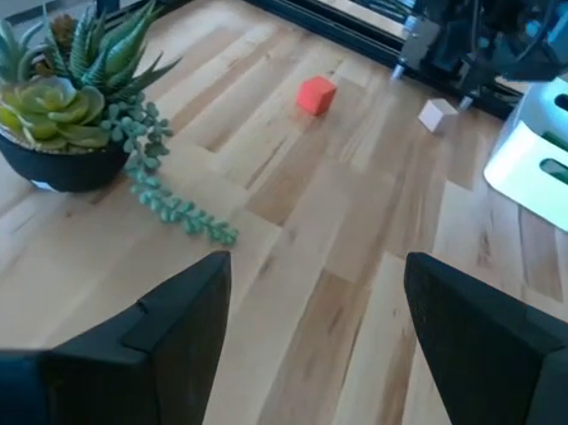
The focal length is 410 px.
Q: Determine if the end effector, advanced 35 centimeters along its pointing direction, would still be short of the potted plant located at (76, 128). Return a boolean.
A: False
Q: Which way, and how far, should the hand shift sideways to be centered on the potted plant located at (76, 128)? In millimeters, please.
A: About 152 millimeters left.
